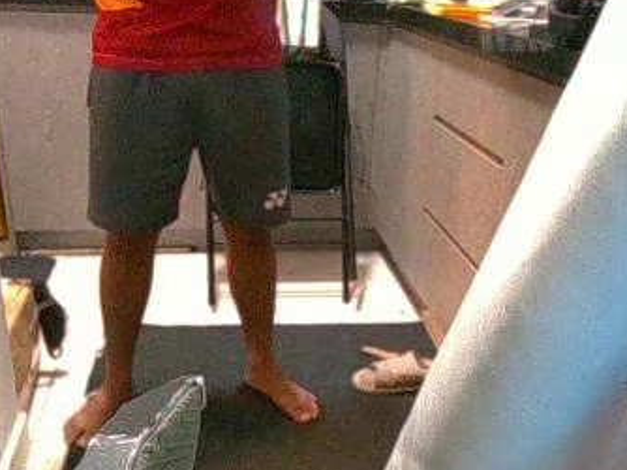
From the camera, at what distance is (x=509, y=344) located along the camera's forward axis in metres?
0.114

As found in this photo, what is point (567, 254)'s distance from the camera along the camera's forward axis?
109mm

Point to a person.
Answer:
(190, 138)

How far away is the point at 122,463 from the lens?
84 mm

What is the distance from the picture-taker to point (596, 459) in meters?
0.110

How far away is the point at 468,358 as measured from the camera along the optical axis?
0.396 feet

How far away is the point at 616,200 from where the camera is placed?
0.104 metres

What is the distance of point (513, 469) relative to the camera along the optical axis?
11.4 centimetres

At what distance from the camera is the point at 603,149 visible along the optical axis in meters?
0.106
